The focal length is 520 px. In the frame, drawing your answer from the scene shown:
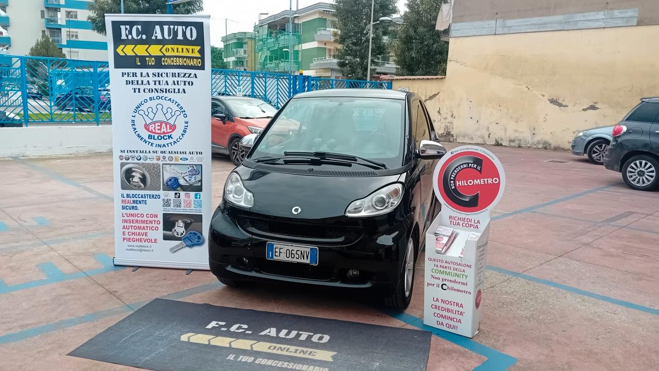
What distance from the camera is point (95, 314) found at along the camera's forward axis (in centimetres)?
387

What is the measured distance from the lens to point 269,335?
11.6 ft

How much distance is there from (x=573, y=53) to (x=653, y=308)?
15098 millimetres

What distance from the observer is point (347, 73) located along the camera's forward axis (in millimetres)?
38000

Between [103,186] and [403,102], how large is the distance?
241 inches

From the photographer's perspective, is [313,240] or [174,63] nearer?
[313,240]

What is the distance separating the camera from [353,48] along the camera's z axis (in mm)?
36562

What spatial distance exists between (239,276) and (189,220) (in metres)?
1.13

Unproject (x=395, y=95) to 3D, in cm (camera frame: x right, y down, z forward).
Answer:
(64, -86, 497)

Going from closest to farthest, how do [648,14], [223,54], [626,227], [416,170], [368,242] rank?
[368,242] < [416,170] < [626,227] < [648,14] < [223,54]

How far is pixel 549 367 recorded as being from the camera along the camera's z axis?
325 centimetres

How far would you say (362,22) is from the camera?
3641 centimetres

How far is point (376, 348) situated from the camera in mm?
3406

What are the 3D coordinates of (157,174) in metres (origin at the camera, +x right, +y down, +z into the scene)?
(-1.58, -0.10, 4.75)

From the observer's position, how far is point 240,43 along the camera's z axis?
235 ft

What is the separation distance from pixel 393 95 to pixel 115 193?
277cm

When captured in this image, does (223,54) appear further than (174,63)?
Yes

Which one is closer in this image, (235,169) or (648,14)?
(235,169)

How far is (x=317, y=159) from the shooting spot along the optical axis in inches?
168

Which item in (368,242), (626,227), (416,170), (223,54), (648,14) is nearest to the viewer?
(368,242)

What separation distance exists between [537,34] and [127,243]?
55.9 feet

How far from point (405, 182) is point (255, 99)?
32.4 feet

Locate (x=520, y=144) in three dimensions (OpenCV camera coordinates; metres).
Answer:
(6.92, -1.50, 18.78)
